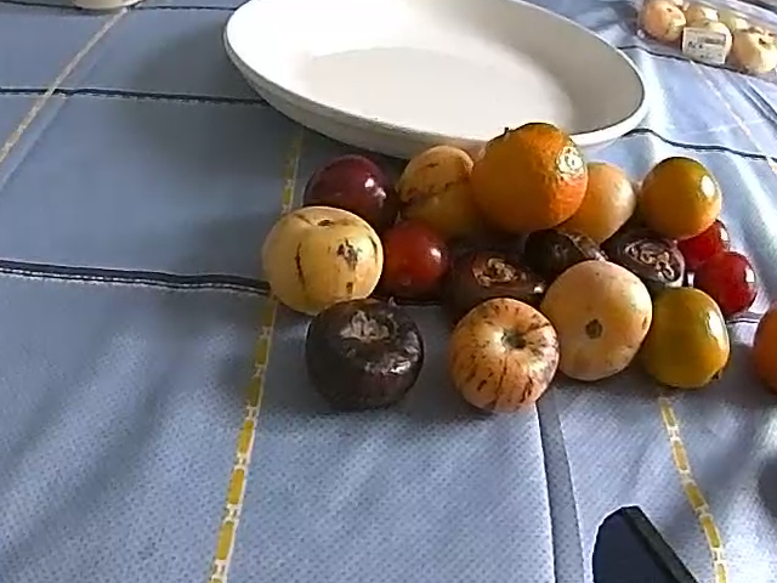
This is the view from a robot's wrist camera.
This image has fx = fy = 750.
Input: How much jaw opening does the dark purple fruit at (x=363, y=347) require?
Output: 4.1 centimeters, roughly.
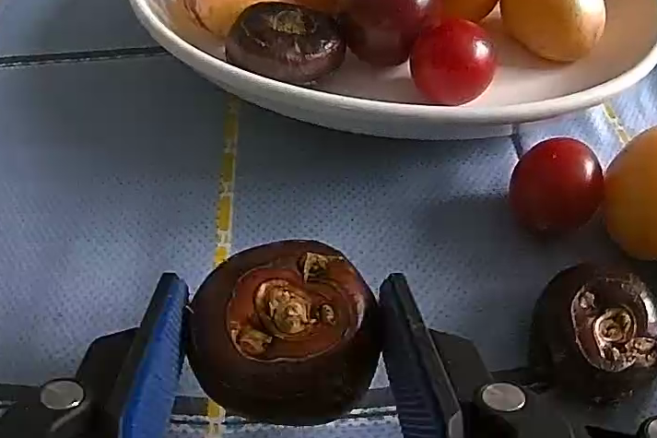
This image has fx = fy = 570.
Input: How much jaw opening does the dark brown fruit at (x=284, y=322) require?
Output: 3.9 centimeters, roughly.
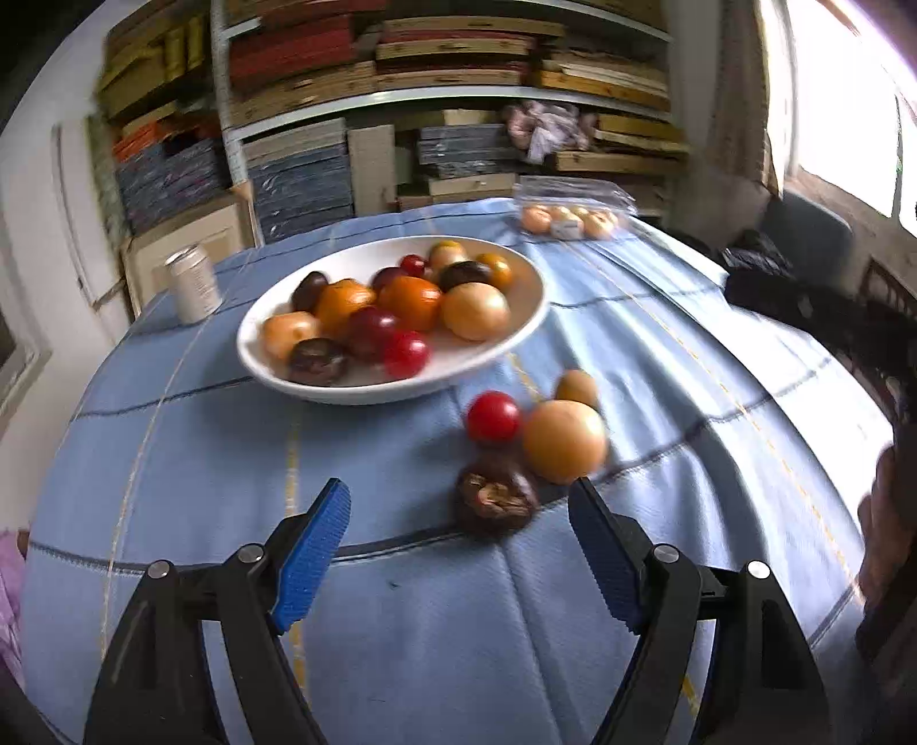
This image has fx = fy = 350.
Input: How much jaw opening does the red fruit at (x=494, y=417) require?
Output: 3.0 centimeters, roughly.
